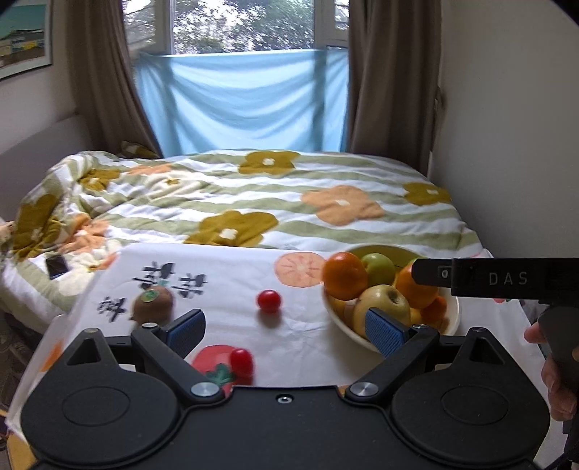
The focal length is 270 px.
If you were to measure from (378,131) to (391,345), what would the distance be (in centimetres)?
152.2

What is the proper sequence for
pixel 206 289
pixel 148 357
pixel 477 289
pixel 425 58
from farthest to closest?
pixel 425 58, pixel 206 289, pixel 477 289, pixel 148 357

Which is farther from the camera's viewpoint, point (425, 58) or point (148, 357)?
point (425, 58)

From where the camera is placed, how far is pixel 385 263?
353 mm

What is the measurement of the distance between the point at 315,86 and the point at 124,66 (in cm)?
118.8

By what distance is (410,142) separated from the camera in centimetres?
137.1

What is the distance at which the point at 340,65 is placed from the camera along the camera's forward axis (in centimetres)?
128.7

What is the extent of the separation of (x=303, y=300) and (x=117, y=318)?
27.7 centimetres

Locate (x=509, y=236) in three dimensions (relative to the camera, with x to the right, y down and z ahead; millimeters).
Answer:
(847, -56, 755)

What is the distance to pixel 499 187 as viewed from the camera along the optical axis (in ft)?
2.611

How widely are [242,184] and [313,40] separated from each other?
3.341 feet

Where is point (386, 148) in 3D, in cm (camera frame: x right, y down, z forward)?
(59.2, -60.0, 141.8)

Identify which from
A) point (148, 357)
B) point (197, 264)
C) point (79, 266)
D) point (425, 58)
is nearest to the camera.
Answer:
point (148, 357)

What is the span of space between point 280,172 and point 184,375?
1153mm

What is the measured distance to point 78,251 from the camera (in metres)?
0.757

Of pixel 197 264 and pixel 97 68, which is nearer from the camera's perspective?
pixel 197 264

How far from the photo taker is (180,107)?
1.442 m

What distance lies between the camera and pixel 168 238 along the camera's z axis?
2.707ft

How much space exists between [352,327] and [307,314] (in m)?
0.070

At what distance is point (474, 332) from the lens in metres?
0.084

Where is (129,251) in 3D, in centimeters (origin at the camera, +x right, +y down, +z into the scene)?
(-29.7, 0.2, 45.3)

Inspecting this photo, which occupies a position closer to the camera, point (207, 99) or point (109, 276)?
point (109, 276)

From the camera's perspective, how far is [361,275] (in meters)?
0.320
